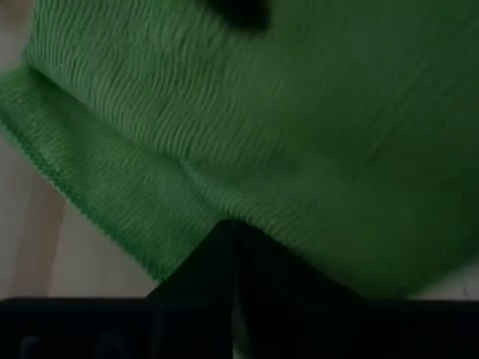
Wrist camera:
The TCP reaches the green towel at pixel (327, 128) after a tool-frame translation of 2cm to the right, 4cm up and 1cm back.
